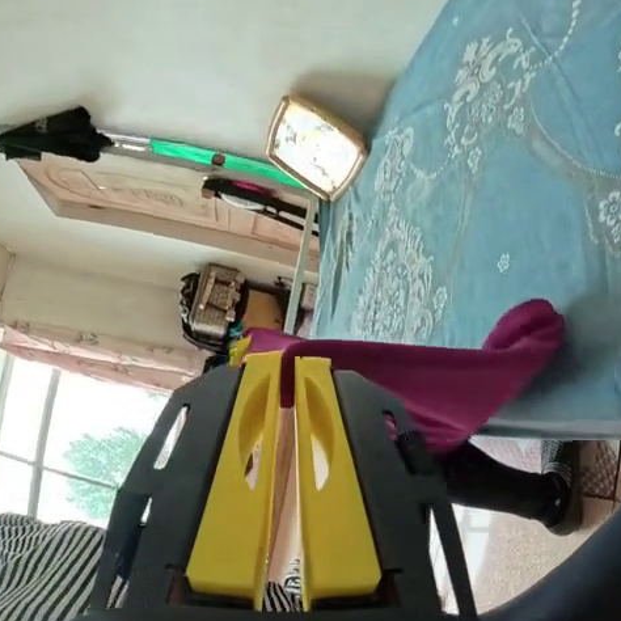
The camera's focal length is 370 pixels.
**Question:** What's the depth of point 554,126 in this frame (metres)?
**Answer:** 0.43 metres

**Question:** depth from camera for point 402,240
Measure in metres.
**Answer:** 0.89 metres

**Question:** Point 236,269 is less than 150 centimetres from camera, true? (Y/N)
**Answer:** N

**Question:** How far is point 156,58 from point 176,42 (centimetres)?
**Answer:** 12 centimetres

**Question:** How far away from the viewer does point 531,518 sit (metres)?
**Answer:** 0.72 metres

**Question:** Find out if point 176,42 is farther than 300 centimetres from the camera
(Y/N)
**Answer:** N

